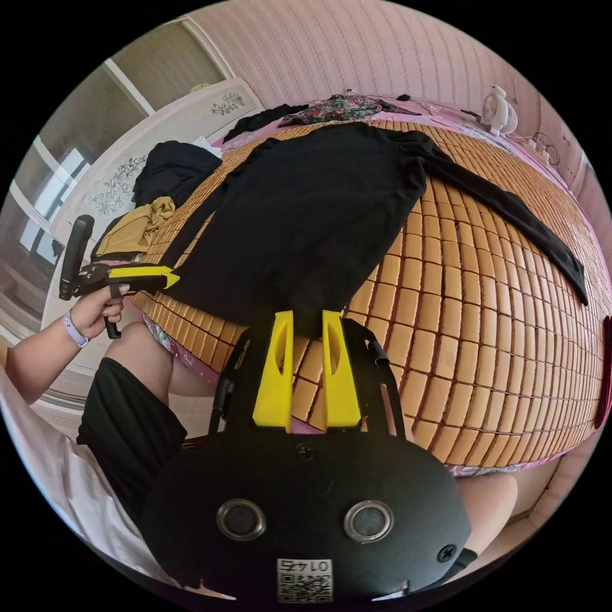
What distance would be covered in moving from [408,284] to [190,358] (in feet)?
0.971

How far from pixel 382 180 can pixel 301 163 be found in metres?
0.169

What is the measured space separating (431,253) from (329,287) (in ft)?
0.392

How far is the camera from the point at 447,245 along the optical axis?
0.153m

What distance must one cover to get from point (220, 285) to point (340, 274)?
0.153 meters

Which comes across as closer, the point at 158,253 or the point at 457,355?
the point at 457,355

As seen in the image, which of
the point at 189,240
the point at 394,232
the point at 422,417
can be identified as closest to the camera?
the point at 422,417

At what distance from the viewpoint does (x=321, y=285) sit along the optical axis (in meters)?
0.173

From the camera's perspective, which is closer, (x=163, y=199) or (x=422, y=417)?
(x=422, y=417)

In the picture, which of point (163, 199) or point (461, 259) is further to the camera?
point (163, 199)

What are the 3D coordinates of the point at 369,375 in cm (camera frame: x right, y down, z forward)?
(2.8, 2.8, 7.3)

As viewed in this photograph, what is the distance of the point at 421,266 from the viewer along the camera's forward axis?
0.157 metres

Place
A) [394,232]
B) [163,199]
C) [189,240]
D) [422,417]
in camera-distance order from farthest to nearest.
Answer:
[163,199], [189,240], [394,232], [422,417]

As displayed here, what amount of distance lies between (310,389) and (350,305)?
87 mm

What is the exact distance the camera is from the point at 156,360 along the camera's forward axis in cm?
30.3

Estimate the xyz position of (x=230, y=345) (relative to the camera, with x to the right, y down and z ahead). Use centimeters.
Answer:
(-8.7, 3.9, 19.0)

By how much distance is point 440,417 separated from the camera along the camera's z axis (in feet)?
0.353

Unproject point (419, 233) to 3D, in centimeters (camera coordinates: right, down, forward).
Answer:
(12.9, -9.0, 17.0)

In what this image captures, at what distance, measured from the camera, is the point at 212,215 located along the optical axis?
1.031 feet

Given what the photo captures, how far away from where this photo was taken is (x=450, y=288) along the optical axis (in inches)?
5.51

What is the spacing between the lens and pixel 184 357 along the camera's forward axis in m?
0.241

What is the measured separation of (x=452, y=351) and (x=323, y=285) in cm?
13.6

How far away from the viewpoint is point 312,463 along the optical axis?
4.0 cm
